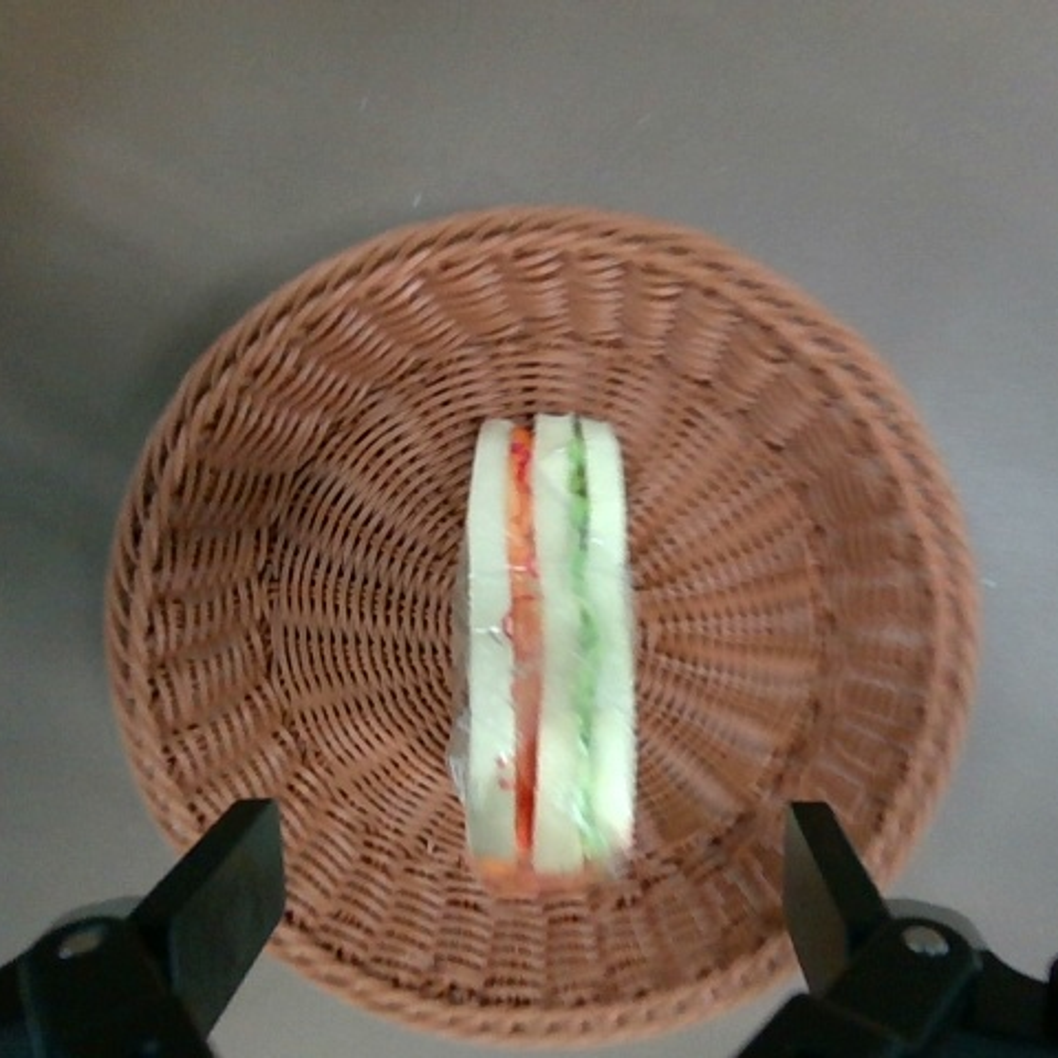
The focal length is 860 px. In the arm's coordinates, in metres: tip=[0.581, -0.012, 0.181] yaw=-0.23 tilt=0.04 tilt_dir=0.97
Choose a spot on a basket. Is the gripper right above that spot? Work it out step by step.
Basket: at (285, 552)
Where the gripper would land: (554, 694)
Error right in the image ≈ -0.105 m
Error up in the image ≈ 0.028 m
Image right, in the arm's axes = (cos(yaw), sin(yaw)) = (cos(-0.23), sin(-0.23)) = (0.974, -0.228)
Image up, in the arm's axes = (-sin(yaw), cos(yaw)) = (0.228, 0.974)
Move = error right × image right + error up × image up = -0.105 × (0.974, -0.228) + 0.028 × (0.228, 0.974) = (-0.096, 0.051) m
Target = tip + move = (0.581, -0.012) + (-0.096, 0.051) = (0.485, 0.039) m
Distance to move = √((-0.096)² + 0.051²) = 0.109 m
Lined up (within 0.02 m)? 0.109 ≥ 0.02, so no
